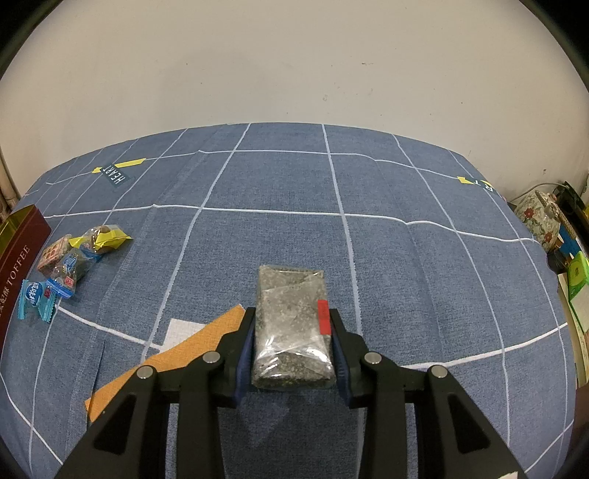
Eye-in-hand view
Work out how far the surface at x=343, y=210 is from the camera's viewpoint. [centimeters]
Roughly 19.5 cm
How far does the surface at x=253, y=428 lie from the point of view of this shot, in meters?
Roughly 0.088 m
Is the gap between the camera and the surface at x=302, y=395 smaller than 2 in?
No
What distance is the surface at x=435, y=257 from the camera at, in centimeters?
Roughly 16.0 cm
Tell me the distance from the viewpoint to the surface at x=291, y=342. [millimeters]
Roughly 93 mm
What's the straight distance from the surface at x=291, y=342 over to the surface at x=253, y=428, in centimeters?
Roughly 5.3 cm
